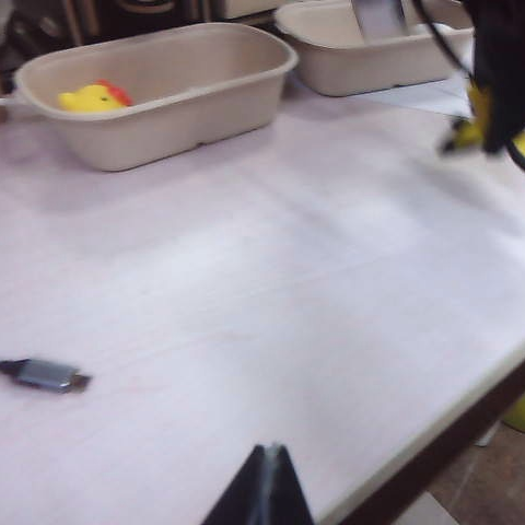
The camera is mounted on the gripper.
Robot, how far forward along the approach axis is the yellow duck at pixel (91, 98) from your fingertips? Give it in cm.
26.4 cm.

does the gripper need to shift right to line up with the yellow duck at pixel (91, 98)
no

